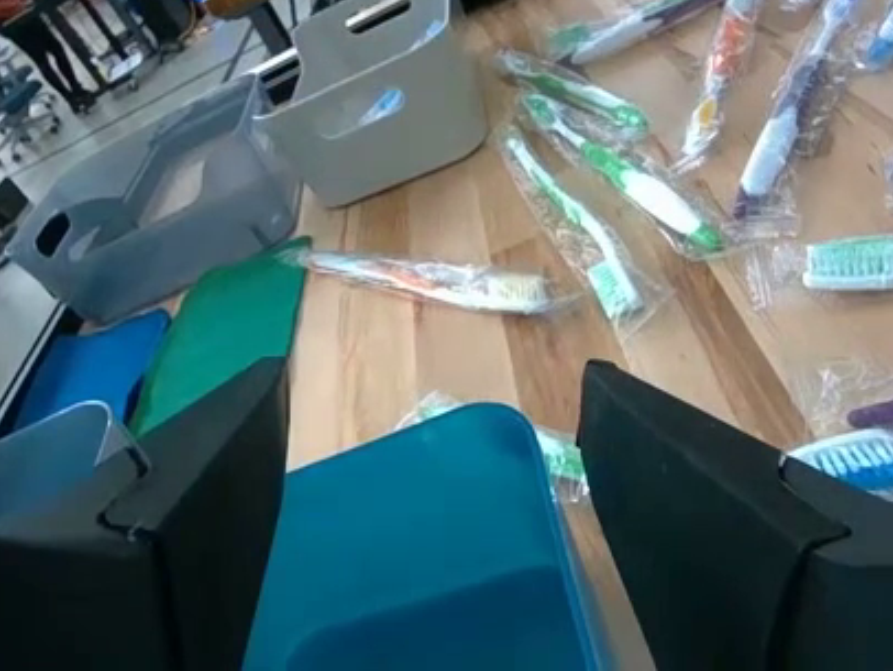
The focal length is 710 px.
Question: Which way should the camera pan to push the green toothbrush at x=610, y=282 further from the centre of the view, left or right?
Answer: left

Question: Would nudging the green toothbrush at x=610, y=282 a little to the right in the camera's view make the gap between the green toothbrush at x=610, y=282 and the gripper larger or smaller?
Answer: larger

